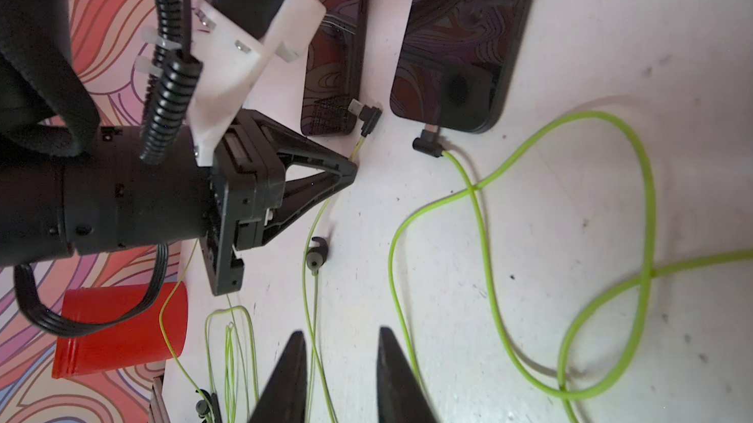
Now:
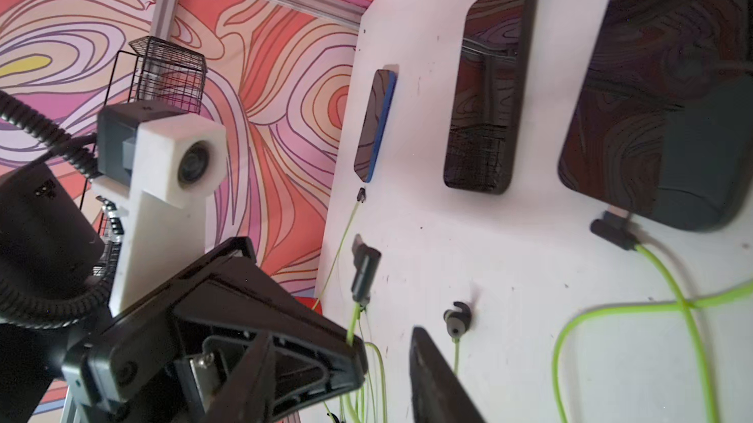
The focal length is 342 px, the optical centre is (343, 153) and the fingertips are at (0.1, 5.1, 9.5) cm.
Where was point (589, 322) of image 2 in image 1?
[413, 223]
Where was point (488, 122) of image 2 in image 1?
[346, 93]
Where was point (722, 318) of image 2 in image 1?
[493, 192]
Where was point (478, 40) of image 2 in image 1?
[336, 14]
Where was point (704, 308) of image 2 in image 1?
[483, 188]
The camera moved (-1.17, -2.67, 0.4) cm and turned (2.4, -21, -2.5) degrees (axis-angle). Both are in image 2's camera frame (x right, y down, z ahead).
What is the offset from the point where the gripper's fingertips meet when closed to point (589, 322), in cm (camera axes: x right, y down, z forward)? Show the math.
In image 1: (413, 223)
Lens distortion: small, but non-square pixels can throw off triangulation
Estimated depth ≈ 16.3 cm
Right of the camera ≈ 11.8 cm
Down from the camera ≈ 7.5 cm
Offset = (right, down, depth) - fingertips = (11.8, 7.5, 16.3) - (0.1, 5.1, 9.5) = (11.7, 2.4, 6.8) cm
Would the fingertips close on that exact spot? no
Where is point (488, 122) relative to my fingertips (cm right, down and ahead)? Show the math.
In image 1: (346, 93)
Lens distortion: small, but non-square pixels can throw off triangulation
Estimated depth ≈ 25.2 cm
Right of the camera ≈ 10.7 cm
Down from the camera ≈ -2.1 cm
Offset = (right, down, depth) - fingertips = (10.7, -2.1, 25.2) - (0.1, 5.1, 9.5) = (10.6, -7.2, 15.7) cm
Would the fingertips close on that exact spot? no
